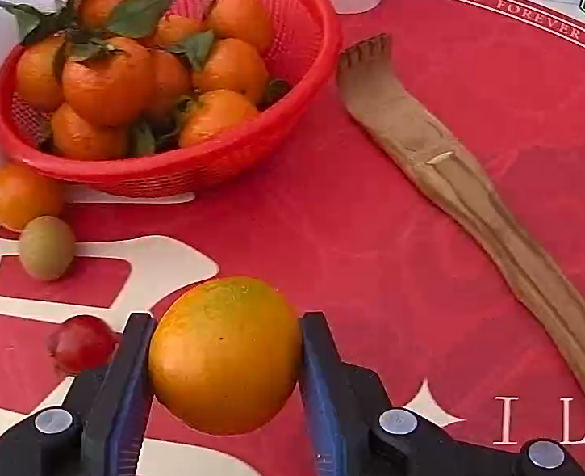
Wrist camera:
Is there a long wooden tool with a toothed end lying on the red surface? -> Yes, there is.
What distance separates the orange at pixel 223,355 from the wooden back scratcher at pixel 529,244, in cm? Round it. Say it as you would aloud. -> fifteen centimetres
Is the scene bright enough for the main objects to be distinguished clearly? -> Yes, adequately lit.
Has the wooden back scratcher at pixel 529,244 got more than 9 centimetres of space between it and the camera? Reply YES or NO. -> YES
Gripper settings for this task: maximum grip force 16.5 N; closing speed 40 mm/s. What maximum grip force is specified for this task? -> The specified maximum grip force is 16.5 N.
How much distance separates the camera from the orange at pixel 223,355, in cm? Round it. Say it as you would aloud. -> ten centimetres
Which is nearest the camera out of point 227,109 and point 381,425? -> point 381,425
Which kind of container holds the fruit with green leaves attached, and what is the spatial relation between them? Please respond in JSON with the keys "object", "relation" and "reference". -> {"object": "orange fruits with green leaves", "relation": "in", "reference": "red basket"}
